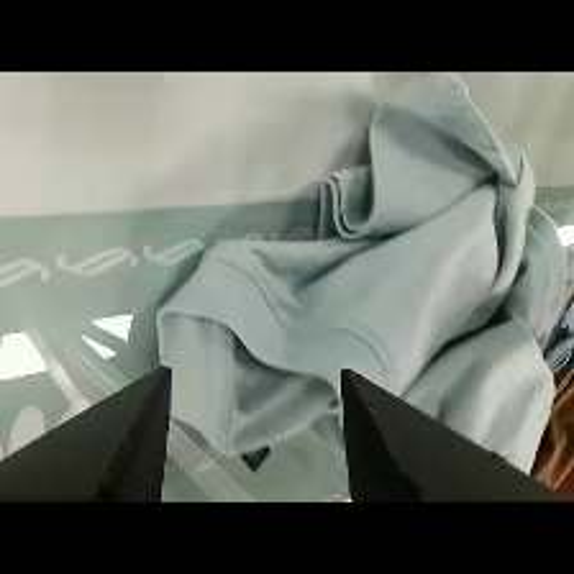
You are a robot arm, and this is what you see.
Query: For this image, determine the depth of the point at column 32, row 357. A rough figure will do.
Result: About 0.21 m from the camera.
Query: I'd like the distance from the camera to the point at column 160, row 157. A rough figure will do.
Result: Approximately 0.22 m.
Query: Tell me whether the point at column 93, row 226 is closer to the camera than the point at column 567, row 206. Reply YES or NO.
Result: YES
